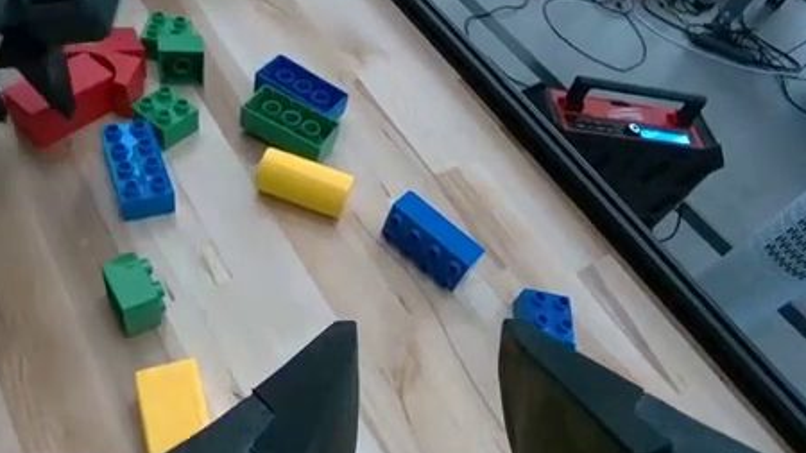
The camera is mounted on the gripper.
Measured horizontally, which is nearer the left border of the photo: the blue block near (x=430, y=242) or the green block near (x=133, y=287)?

the green block

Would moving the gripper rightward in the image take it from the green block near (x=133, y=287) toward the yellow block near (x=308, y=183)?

yes

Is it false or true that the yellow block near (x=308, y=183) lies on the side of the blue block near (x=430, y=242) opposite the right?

true

